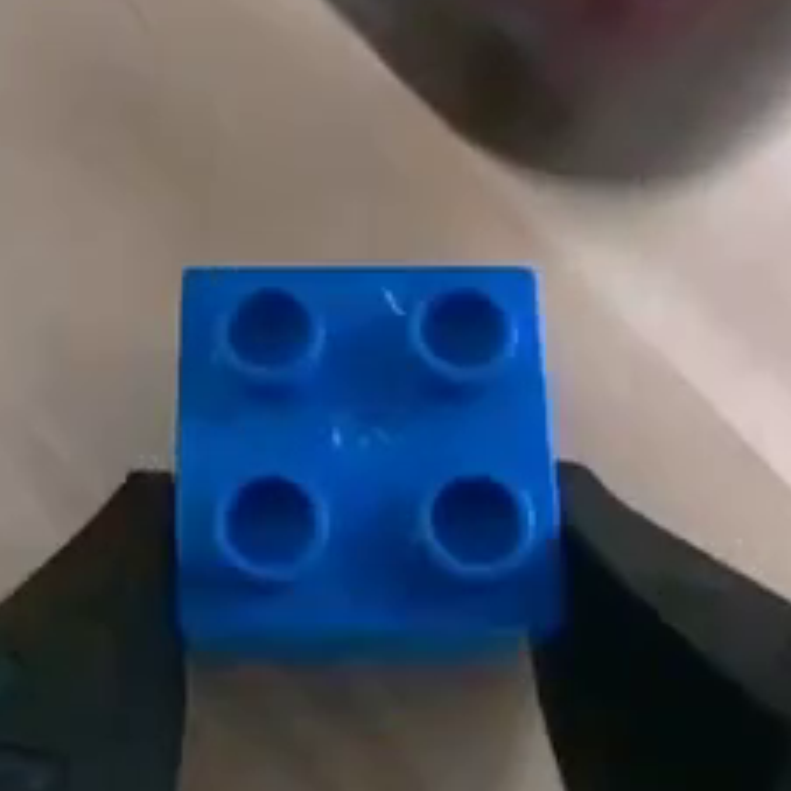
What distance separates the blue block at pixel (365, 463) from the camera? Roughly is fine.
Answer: 0.09m
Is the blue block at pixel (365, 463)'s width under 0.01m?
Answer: no
